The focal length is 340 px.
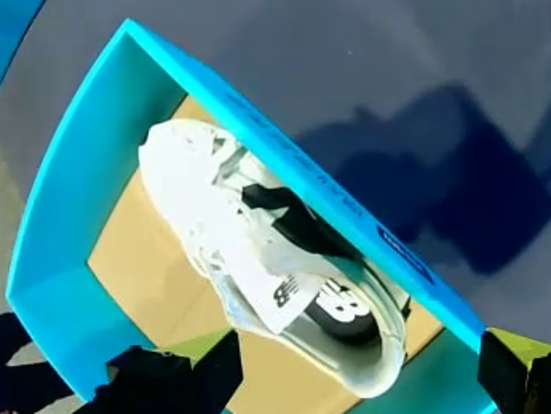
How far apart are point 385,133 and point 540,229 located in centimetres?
19.1

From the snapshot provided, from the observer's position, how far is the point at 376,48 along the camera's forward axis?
291 mm

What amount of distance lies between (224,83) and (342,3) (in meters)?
0.143

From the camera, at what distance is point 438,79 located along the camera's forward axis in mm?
279

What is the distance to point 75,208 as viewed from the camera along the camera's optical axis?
0.307 m

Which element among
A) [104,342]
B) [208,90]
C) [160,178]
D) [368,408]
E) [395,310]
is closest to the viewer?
[208,90]

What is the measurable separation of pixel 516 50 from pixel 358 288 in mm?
287

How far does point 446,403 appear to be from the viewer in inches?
8.26

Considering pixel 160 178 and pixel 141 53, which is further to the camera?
pixel 160 178

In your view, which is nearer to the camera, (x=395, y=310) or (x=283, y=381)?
(x=395, y=310)

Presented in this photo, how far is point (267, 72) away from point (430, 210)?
0.209m

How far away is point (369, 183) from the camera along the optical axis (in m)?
0.305

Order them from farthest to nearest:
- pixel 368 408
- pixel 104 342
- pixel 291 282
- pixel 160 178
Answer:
pixel 104 342, pixel 368 408, pixel 160 178, pixel 291 282

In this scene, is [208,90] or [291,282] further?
[291,282]

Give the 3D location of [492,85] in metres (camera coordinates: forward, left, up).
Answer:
(0.265, -0.205, 0.122)

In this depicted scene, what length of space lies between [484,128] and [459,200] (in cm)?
7.6

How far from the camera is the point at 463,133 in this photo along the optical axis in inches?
10.93

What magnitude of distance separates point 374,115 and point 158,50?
20.0cm

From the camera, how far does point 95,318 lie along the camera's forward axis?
34.2cm

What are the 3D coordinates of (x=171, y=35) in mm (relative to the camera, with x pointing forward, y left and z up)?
(344, 131, 191)

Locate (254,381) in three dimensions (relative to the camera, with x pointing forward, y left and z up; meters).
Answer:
(0.350, 0.033, -0.195)

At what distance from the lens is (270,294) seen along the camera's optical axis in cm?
22.0

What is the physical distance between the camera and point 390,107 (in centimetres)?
29.3
